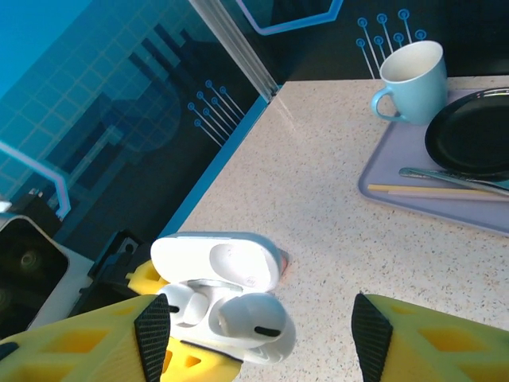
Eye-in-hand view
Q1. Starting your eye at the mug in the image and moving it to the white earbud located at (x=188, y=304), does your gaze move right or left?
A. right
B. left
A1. B

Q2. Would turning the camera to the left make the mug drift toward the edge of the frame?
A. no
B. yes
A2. B

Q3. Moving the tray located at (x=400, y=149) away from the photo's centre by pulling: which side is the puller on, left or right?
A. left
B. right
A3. B

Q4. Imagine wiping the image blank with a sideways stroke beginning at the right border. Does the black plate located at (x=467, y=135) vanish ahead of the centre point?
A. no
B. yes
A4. B

